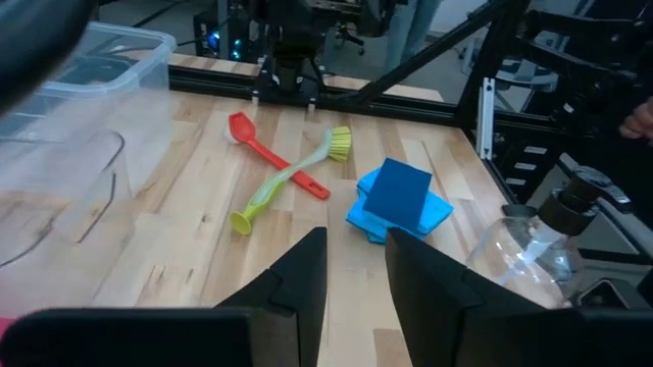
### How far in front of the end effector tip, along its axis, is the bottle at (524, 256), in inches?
approximately 4.2 inches

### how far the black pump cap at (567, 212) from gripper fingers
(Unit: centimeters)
approximately 17.7 centimeters

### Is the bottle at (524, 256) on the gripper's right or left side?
right

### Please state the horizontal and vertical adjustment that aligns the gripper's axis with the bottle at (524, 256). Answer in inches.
5.1 inches right, 2.8 inches down

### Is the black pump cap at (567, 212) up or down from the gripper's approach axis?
down

